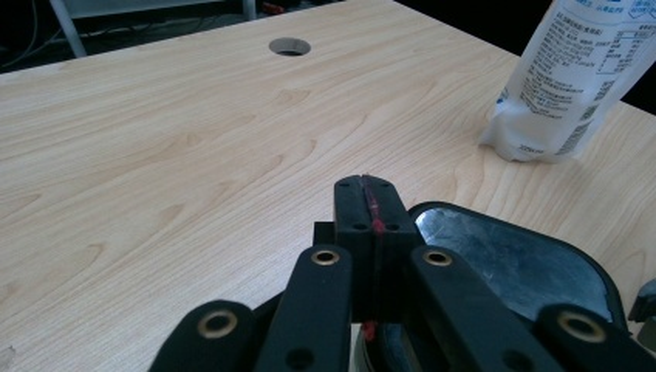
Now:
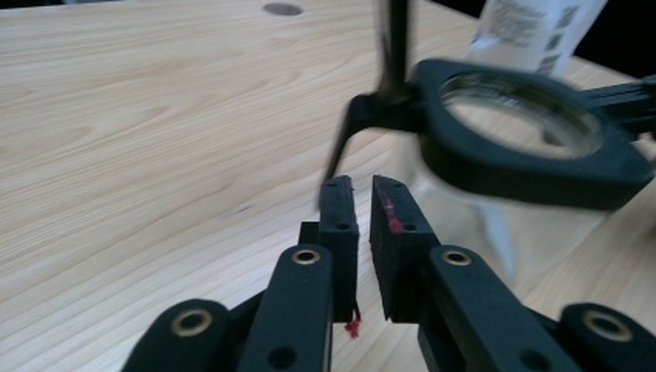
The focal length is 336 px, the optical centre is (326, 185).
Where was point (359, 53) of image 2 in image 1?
[376, 105]
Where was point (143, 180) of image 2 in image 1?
[168, 316]
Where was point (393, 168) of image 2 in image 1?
hidden
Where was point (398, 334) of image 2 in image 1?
out of view
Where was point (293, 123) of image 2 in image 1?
[316, 217]
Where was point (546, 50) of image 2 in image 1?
[581, 120]
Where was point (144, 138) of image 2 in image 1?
[163, 254]
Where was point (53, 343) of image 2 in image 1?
out of view
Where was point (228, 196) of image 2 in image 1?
hidden
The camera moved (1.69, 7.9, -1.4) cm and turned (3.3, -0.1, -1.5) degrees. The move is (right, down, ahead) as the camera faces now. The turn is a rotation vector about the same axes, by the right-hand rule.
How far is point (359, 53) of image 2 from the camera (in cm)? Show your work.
In image 1: (376, 105)
Lens distortion: small
Without the rotation = (376, 105) rotated by (-3.3, 0.1, 1.5) degrees = (378, 126)
Parallax in y = 126 − 53 = 73 px
Pixels from centre = 126 − 185 = -59 px
Depth = (focal length × move down − pixels from centre × move ahead) / parallax = (336 × 7.9 − (-59) × (-1.4)) / 73 = (2654.4 − 82.6) / 73 = 2571.8 / 73 = 35.2 cm
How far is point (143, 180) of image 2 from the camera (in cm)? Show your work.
In image 1: (168, 316)
Lens distortion: small
Without the rotation = (168, 316) rotated by (-3.3, 0.1, 1.5) degrees = (161, 334)
Parallax in y = 334 − 180 = 154 px
Pixels from centre = 334 − 185 = 149 px
Depth = (focal length × move down − pixels from centre × move ahead) / parallax = (336 × 7.9 − 149 × (-1.4)) / 154 = (2654.4 − (-208.6)) / 154 = 2863 / 154 = 18.6 cm
